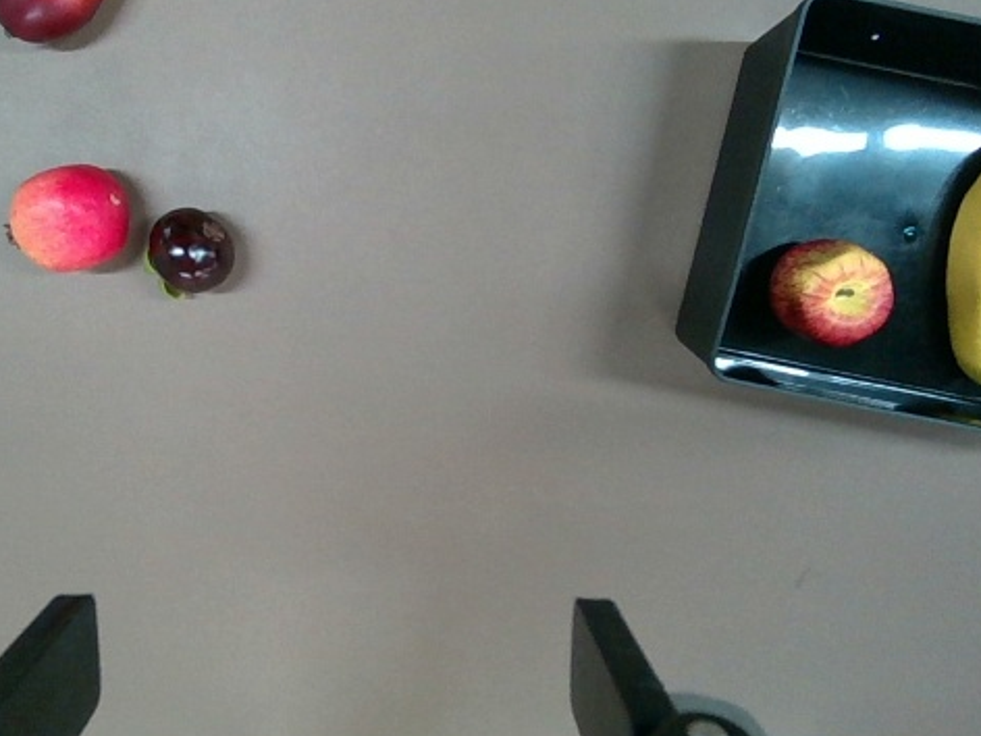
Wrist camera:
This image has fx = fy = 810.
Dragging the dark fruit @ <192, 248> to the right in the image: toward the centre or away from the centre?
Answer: toward the centre
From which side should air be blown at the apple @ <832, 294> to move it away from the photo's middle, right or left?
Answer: left
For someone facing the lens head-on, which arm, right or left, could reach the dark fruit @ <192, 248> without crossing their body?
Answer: right
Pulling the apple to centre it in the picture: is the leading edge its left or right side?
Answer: left
